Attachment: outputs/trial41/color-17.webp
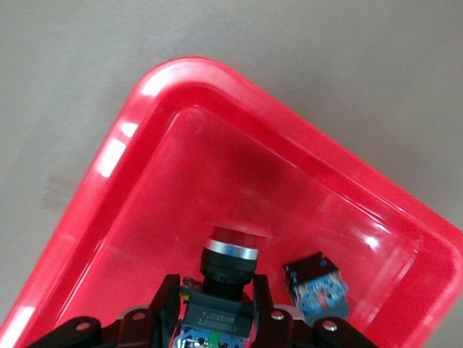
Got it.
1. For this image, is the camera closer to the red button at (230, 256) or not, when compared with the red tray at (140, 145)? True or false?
true
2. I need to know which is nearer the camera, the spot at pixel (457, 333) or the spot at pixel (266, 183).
the spot at pixel (266, 183)
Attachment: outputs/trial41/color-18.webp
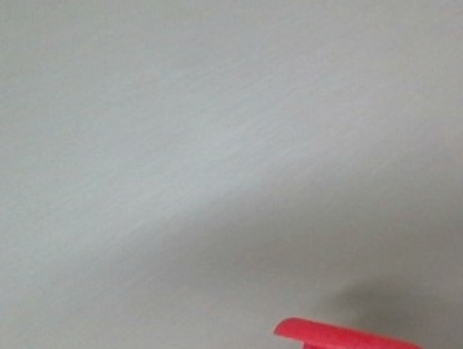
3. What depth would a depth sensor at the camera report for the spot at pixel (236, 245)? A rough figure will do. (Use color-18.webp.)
23 cm
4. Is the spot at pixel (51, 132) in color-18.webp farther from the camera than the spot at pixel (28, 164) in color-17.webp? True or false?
true
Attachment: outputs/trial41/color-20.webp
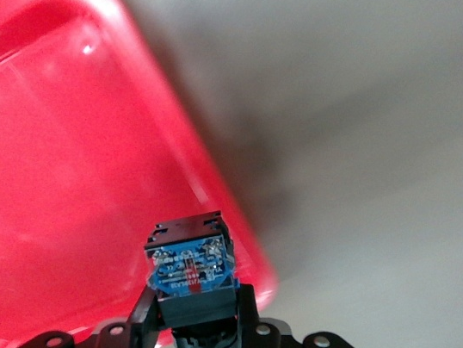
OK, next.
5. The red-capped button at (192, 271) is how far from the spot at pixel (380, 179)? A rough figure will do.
17 cm
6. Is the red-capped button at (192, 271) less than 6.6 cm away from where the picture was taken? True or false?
false
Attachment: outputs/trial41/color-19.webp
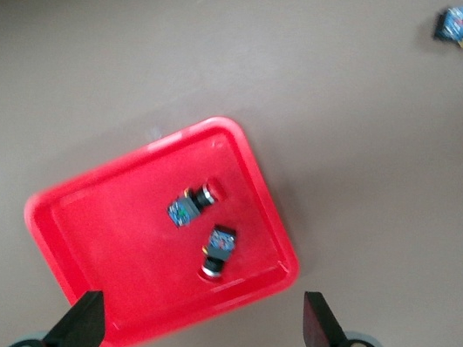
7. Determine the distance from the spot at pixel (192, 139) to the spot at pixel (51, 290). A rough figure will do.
33 cm
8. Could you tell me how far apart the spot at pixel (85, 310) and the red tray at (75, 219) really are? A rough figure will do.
41 cm
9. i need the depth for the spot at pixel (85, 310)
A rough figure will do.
13 cm
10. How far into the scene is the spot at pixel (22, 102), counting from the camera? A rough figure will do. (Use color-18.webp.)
23 cm
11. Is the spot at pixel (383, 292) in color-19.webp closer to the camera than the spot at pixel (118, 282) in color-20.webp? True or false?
false
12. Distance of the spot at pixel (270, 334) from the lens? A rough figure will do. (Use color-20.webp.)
11 cm
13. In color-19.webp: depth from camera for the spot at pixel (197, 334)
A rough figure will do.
53 cm
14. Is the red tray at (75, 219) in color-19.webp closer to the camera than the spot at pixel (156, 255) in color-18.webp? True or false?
false
